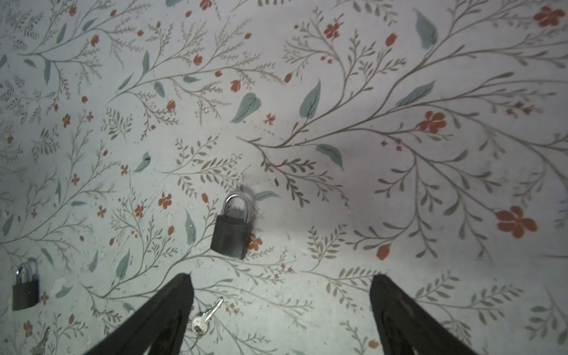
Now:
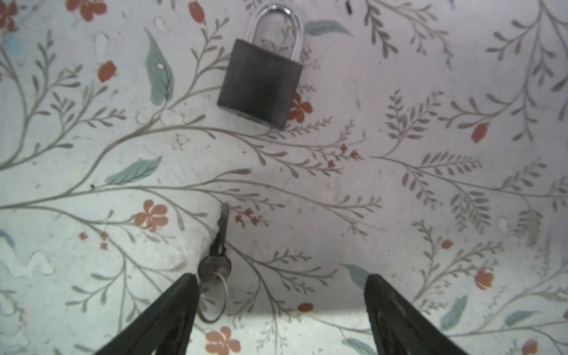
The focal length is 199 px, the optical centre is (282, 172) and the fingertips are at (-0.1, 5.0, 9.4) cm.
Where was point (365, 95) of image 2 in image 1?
[292, 231]
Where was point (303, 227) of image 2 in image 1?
[264, 319]
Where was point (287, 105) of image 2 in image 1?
[243, 245]
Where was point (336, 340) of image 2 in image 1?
out of view
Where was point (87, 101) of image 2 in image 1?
[163, 245]
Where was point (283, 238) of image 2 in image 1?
[252, 325]
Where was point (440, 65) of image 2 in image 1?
[340, 207]
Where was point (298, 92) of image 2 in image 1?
[253, 232]
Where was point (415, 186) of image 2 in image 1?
[337, 294]
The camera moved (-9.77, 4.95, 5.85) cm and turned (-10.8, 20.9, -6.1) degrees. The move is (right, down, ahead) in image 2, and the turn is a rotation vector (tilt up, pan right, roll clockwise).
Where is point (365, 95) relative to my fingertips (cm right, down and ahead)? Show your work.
Same point in image 1: (292, 231)
Lens distortion: small
Corrected for the turn = (292, 231) rotated by (10.8, -20.9, 6.1) degrees = (214, 190)
Disparity in x = 214 - 365 = -151 px
Pixels from centre = 214 - 282 = -68 px
Depth = (focal length × move right - pixels from centre × move ahead) / disparity = (199 × (-9.77) - (-68) × 5.85) / (-151) = (-1944.23 - (-397.8)) / (-151) = -1546.43 / (-151) = 10.2 cm
Right of the camera ≈ 4.3 cm
Down from the camera ≈ -3.7 cm
From the fingertips = (right, down, depth) - fingertips = (4.3, -3.7, 10.2) - (-0.1, 5.0, 9.4) = (4.4, -8.7, 0.8) cm
Between the fingers? no
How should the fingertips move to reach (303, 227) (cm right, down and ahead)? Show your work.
Same point in image 1: (264, 319)
Lens distortion: small
Corrected for the turn = (264, 319) rotated by (10.8, -20.9, 6.1) degrees = (177, 274)
Disparity in x = 177 - 303 = -126 px
Pixels from centre = 177 - 282 = -105 px
Depth = (focal length × move right - pixels from centre × move ahead) / disparity = (199 × (-9.77) - (-105) × 5.85) / (-126) = (-1944.23 - (-614.25)) / (-126) = -1329.98 / (-126) = 10.6 cm
Right of the camera = (x - centre x) × depth / focal length = (303 - 282) × 10.6 / 199 = 1.1 cm
Down from the camera = (y - centre y) × depth / focal length = (227 - 172) × 10.6 / 199 = 2.9 cm
From the fingertips = (right, down, depth) - fingertips = (1.1, 2.9, 10.6) - (-0.1, 5.0, 9.4) = (1.2, -2.1, 1.2) cm
Between the fingers? no
